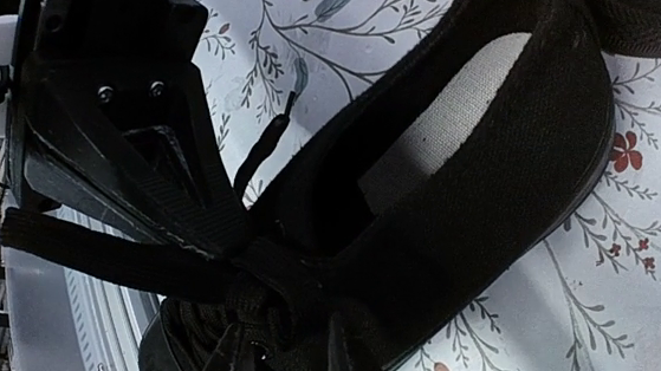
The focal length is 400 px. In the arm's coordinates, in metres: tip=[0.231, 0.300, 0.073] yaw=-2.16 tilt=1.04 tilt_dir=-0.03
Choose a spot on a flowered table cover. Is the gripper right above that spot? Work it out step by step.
Flowered table cover: pixel (559, 342)
Where the gripper would land: (289, 337)
Offset right in the image ≈ 0.057 m
Offset up in the image ≈ -0.016 m
Image right, in the arm's axes = (cos(yaw), sin(yaw)) = (cos(-2.16), sin(-2.16)) = (-0.556, -0.831)
Image up, in the arm's axes = (-sin(yaw), cos(yaw)) = (0.831, -0.556)
Move = offset right × image right + offset up × image up = 0.057 × (-0.556, -0.831) + (-0.016) × (0.831, -0.556) = (-0.045, -0.038) m
Goal = tip + move = (0.231, 0.300) + (-0.045, -0.038) = (0.186, 0.262) m
Length of the move = √((-0.045)² + (-0.038)²) = 0.059 m
Lined up (within 0.02 m)? 0.059 ≥ 0.02, so no
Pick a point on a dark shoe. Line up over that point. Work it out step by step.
Dark shoe: pixel (383, 235)
Where the gripper would land: (289, 337)
Offset right in the image ≈ 0.023 m
Offset up in the image ≈ 0.025 m
Image right, in the arm's axes = (cos(yaw), sin(yaw)) = (cos(-2.16), sin(-2.16)) = (-0.556, -0.831)
Image up, in the arm's axes = (-sin(yaw), cos(yaw)) = (0.831, -0.556)
Move = offset right × image right + offset up × image up = 0.023 × (-0.556, -0.831) + 0.025 × (0.831, -0.556) = (0.008, -0.033) m
Goal = tip + move = (0.231, 0.300) + (0.008, -0.033) = (0.239, 0.267) m
Length of the move = √(0.008² + (-0.033)²) = 0.034 m
Lined up already (within 0.02 m)? 0.034 ≥ 0.02, so no
